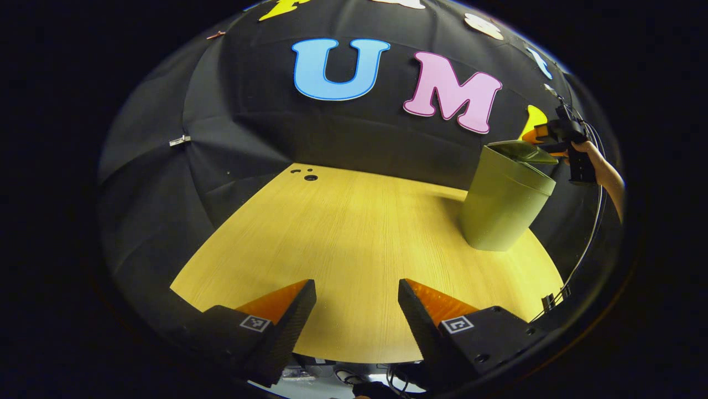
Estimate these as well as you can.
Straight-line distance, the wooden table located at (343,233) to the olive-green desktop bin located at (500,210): 40 cm.
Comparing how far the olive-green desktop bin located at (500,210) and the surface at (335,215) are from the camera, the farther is the surface at (335,215).
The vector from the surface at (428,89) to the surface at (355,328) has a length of 74 cm.
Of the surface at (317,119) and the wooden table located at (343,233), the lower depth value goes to the wooden table located at (343,233).
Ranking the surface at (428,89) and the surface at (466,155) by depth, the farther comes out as the surface at (466,155).
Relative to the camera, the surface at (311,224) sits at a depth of 45 cm.
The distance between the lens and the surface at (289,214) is 47 cm.
